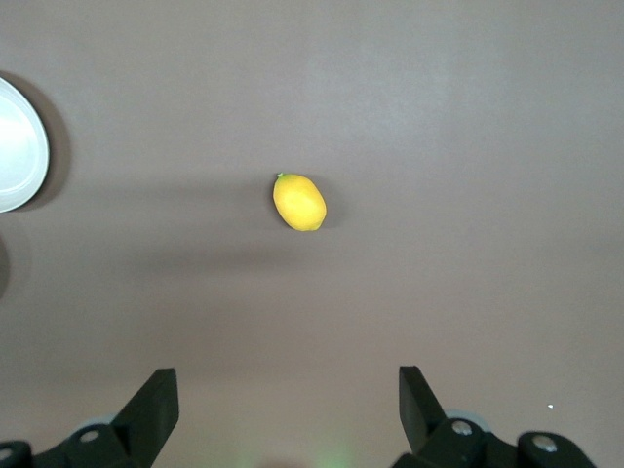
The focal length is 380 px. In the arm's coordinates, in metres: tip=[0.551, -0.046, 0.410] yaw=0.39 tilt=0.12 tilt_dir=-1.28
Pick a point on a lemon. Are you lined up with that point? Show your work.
Lemon: pixel (299, 204)
Going straight down, the gripper lands at: (306, 216)
Gap right in the image ≈ -0.009 m
Gap up in the image ≈ 0.017 m
Image right, in the arm's axes = (cos(yaw), sin(yaw)) = (cos(0.39), sin(0.39)) = (0.925, 0.380)
Image up, in the arm's axes = (-sin(yaw), cos(yaw)) = (-0.380, 0.925)
Move = gap right × image right + gap up × image up = -0.009 × (0.925, 0.380) + 0.017 × (-0.380, 0.925) = (-0.015, 0.012) m
Goal = tip + move = (0.551, -0.046) + (-0.015, 0.012) = (0.536, -0.034) m
Length of the move = √((-0.015)² + 0.012²) = 0.019 m
Lined up (within 0.02 m)? 0.019 < 0.02, so yes
